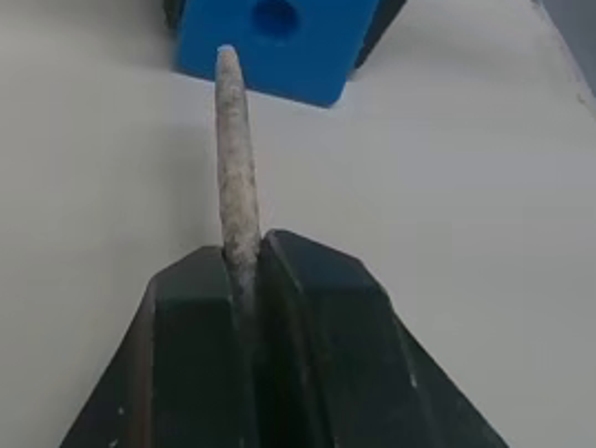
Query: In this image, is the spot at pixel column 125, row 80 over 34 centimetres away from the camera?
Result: no
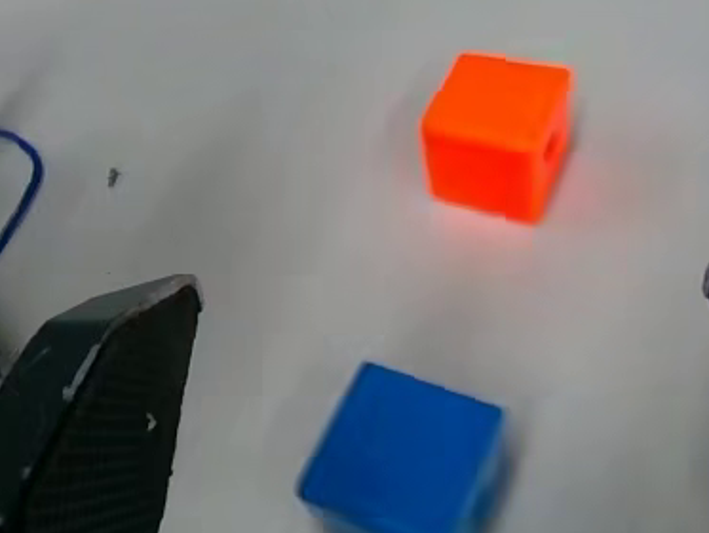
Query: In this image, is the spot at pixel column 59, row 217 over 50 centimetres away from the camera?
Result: no
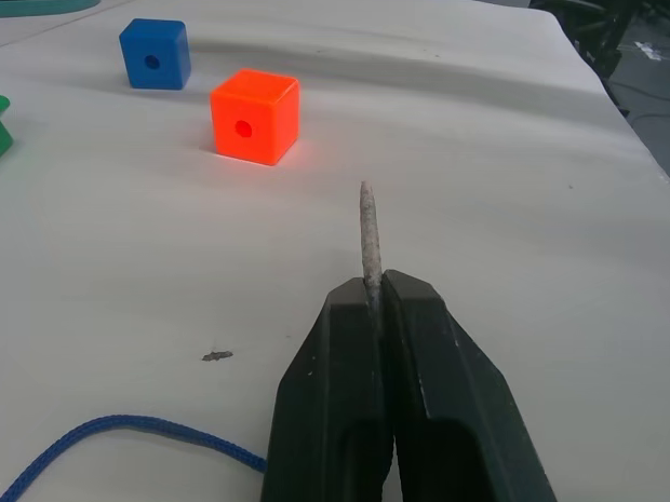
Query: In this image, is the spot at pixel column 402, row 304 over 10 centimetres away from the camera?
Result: no
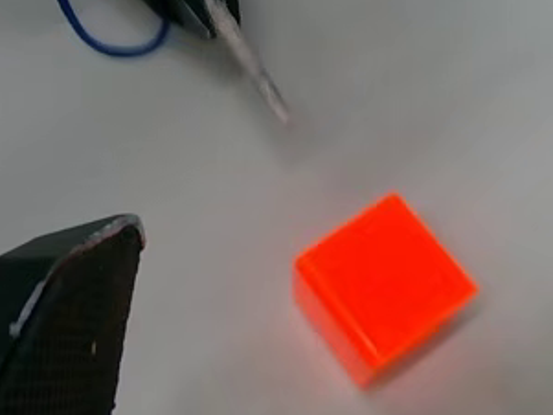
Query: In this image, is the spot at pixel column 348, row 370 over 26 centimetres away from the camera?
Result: no
